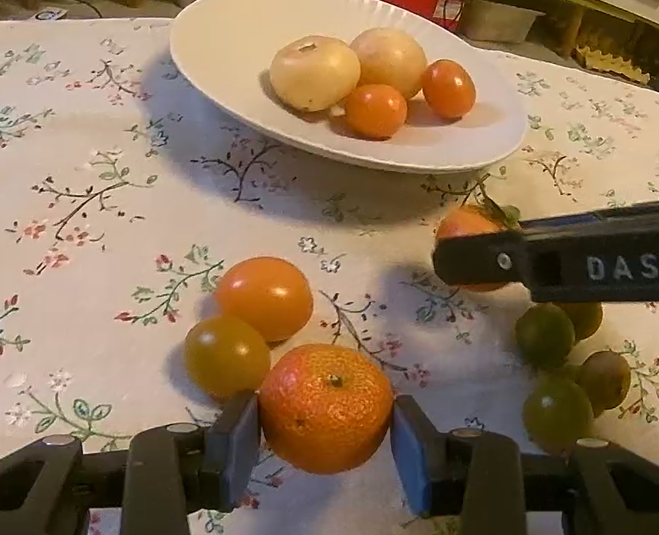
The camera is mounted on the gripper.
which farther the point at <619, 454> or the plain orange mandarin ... the plain orange mandarin
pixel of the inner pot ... not in view
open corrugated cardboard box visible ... no
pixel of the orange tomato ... <266, 297>
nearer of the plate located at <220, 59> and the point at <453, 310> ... the point at <453, 310>
